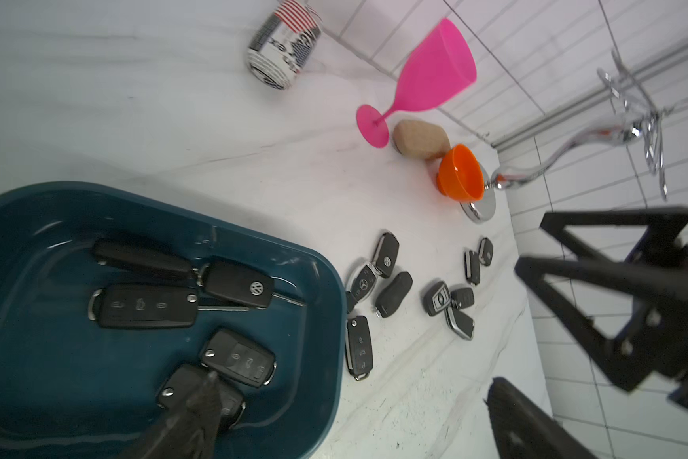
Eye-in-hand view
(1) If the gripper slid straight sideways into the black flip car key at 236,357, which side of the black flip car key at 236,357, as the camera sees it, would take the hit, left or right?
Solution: Right.
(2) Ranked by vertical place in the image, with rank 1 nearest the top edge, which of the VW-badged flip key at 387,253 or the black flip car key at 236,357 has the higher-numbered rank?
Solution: The black flip car key.
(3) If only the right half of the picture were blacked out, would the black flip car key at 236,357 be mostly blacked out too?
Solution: No.
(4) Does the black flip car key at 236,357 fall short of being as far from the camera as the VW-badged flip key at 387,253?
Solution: Yes.
